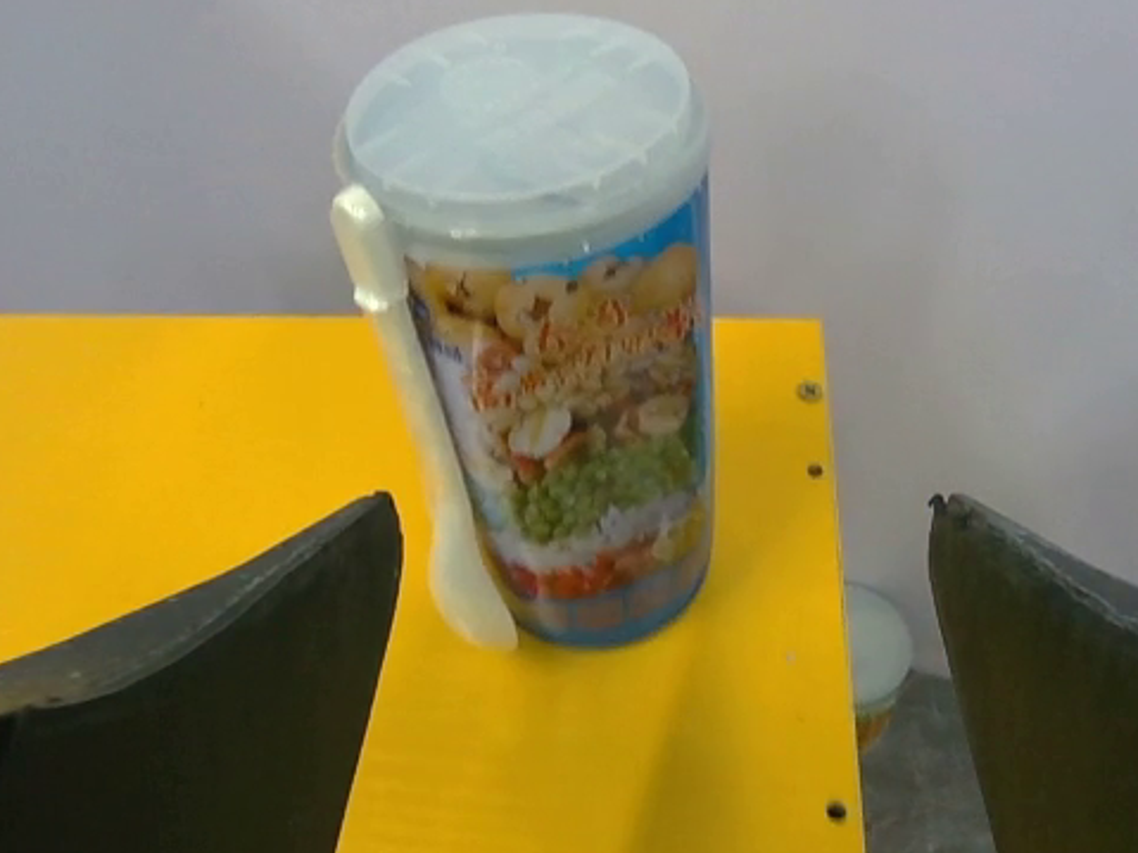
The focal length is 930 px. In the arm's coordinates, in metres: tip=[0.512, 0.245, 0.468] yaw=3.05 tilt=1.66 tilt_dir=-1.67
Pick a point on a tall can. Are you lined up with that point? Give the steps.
Tall can: pixel (549, 331)
Spot straight below the gripper: (674, 788)
Error right in the picture ≈ -0.019 m
Error up in the picture ≈ 0.031 m
Picture right, in the arm's axes = (cos(yaw), sin(yaw)) = (cos(3.05), sin(3.05)) = (-0.996, 0.091)
Picture up, in the arm's axes = (-sin(yaw), cos(yaw)) = (-0.091, -0.996)
Move = error right × picture right + error up × picture up = -0.019 × (-0.996, 0.091) + 0.031 × (-0.091, -0.996) = (0.016, -0.033) m
Goal = tip + move = (0.512, 0.245) + (0.016, -0.033) = (0.528, 0.212) m
Length of the move = √(0.016² + (-0.033)²) = 0.037 m
Lined up (within 0.02 m)? 0.037 ≥ 0.02, so no
